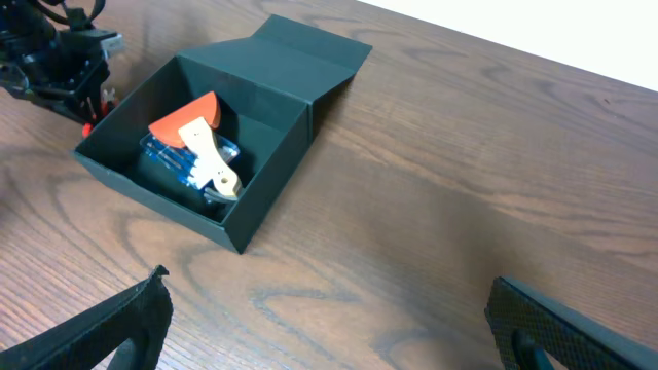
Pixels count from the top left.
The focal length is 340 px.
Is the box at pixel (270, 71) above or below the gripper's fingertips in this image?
Above.
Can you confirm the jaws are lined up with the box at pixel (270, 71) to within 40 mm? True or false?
false
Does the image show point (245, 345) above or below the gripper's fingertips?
Below.
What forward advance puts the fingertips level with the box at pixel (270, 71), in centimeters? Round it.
Approx. 41 cm.
